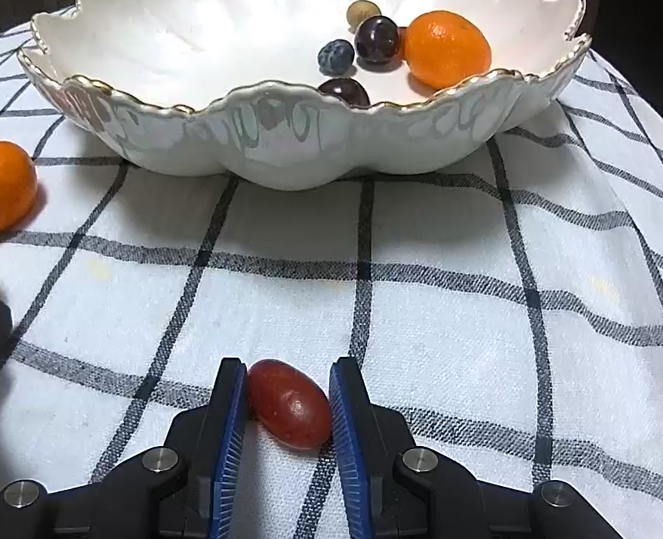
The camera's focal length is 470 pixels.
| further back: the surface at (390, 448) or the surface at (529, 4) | the surface at (529, 4) |
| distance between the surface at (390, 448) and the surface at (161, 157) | 12.0 cm |
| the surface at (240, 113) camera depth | 11.6 cm |
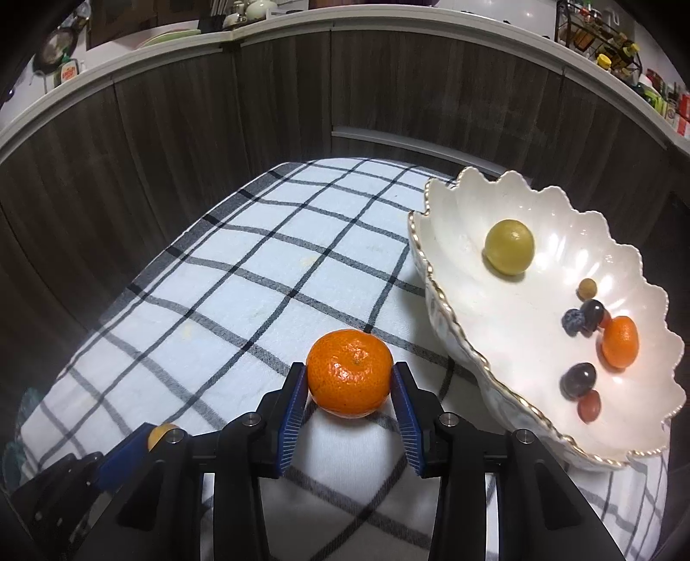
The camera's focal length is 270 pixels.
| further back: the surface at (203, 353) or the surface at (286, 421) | the surface at (203, 353) |
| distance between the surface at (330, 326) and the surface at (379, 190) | 19.3 cm |
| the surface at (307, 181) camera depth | 30.8 cm |
